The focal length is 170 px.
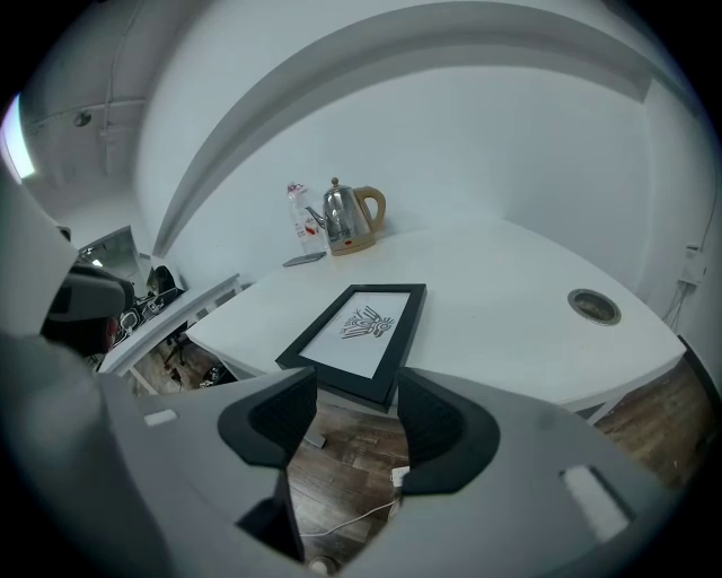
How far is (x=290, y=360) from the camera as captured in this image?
13.2 cm

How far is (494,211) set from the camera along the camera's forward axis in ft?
1.466

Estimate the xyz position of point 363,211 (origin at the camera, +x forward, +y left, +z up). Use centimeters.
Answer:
(50.5, -1.0, 23.5)

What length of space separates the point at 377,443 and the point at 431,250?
32.95 inches

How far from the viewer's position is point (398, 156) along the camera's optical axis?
0.472 meters

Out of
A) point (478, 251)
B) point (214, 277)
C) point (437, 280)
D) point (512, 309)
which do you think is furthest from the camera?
point (214, 277)

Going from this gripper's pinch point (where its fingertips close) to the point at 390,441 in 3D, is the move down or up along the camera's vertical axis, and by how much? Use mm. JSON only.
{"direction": "down", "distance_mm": 645}

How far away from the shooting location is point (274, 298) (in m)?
0.348

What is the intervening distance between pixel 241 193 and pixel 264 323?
903mm

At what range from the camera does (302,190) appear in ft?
2.062

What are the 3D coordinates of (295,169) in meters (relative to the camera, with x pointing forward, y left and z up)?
(0.606, 0.275, 0.491)

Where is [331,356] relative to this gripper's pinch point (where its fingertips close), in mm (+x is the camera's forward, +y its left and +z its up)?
(25, 17, -3)

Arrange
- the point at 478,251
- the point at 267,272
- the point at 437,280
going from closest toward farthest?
the point at 437,280 → the point at 478,251 → the point at 267,272

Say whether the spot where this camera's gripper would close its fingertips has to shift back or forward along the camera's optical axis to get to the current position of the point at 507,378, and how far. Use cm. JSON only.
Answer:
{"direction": "back", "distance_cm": 2.3}

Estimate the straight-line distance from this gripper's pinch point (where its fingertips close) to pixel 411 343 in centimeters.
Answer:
5.6

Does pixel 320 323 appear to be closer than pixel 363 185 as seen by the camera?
Yes

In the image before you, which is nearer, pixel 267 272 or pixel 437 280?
pixel 437 280

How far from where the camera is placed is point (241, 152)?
62.6 cm

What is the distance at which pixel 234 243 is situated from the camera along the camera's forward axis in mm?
971

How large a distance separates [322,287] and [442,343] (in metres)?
0.251

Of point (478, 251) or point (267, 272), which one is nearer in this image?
point (478, 251)

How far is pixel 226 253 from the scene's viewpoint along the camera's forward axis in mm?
1058

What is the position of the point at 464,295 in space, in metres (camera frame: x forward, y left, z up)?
(0.181, -0.121, -0.010)

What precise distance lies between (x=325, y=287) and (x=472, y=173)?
1.826 feet

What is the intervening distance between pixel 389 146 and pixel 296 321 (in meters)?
0.593

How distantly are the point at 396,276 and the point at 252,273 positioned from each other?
1.108 meters

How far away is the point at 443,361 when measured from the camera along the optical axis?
0.381ft
